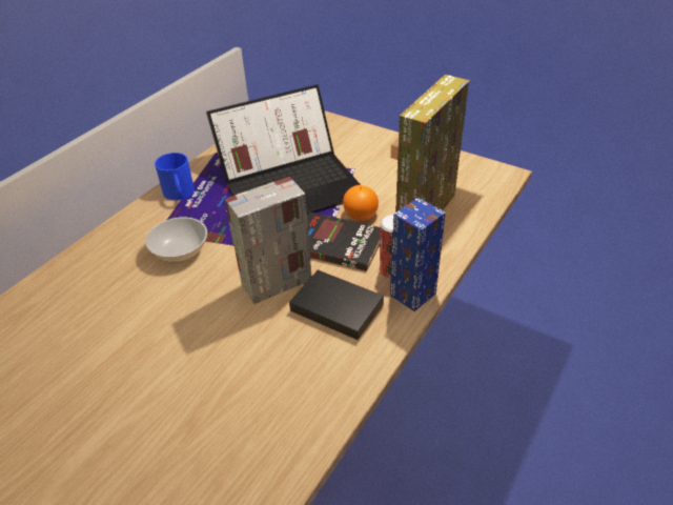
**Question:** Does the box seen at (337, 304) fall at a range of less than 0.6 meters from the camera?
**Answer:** Nope

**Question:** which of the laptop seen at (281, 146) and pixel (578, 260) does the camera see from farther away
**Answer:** pixel (578, 260)

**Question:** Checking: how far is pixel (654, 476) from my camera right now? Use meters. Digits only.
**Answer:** 1.77

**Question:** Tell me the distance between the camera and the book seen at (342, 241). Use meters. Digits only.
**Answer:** 1.33

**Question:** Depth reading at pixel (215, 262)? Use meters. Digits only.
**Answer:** 1.32

